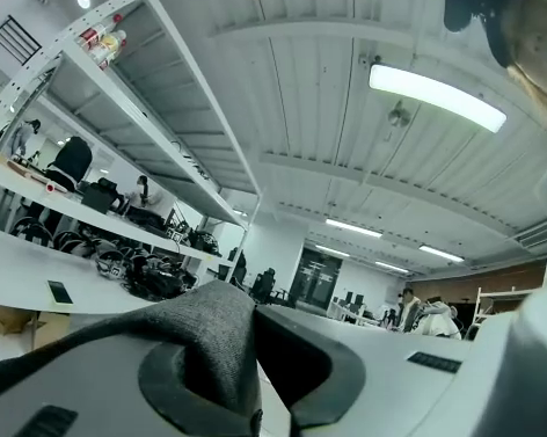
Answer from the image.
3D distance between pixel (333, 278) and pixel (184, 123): 5.71 metres
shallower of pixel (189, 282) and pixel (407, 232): pixel (189, 282)
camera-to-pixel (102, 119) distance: 0.54 metres
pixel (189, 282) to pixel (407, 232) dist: 4.60 metres
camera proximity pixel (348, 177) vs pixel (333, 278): pixel (348, 177)
